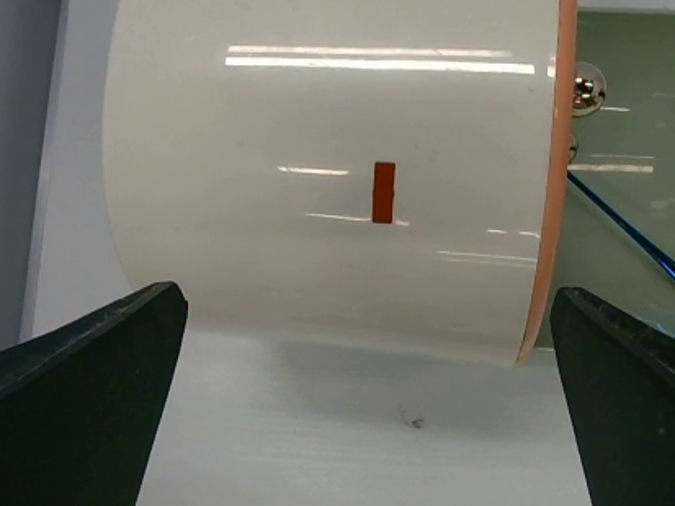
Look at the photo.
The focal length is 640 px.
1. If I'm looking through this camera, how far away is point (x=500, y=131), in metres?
0.210 m
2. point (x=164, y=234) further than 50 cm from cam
no
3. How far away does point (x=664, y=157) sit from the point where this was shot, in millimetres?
440 mm
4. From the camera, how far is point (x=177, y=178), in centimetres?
22.9 cm
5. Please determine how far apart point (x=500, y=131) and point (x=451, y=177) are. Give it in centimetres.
2.2 cm
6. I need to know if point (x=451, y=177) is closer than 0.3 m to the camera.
yes
